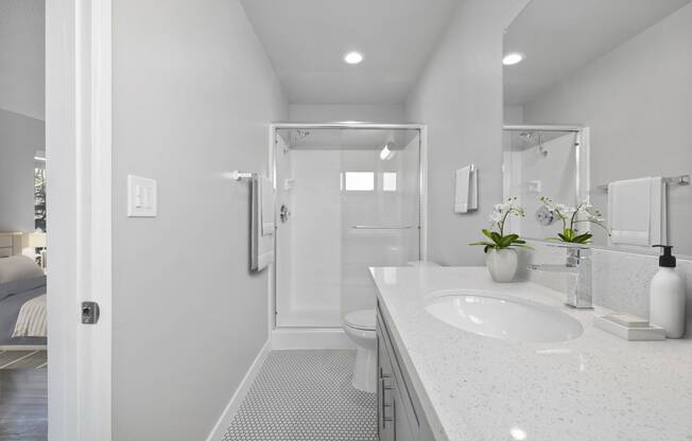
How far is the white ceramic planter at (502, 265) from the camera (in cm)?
127.4
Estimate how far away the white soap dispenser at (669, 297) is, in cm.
68.5
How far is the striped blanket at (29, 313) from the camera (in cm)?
104.3
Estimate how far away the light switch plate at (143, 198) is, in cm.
100.4
